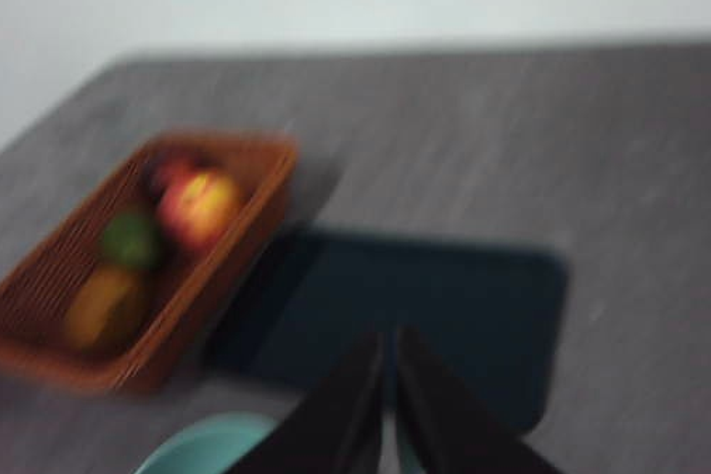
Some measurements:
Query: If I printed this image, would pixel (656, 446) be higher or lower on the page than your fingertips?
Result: In the image, pixel (656, 446) appears lower than the fingertips.
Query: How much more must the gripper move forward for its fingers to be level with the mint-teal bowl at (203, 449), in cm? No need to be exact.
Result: Estimated 21 cm.
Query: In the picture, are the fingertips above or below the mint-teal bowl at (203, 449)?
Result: In the picture, the fingertips are above the mint-teal bowl at (203, 449).
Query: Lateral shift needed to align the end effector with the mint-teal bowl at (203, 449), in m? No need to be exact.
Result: 0.11 m left, approximately.
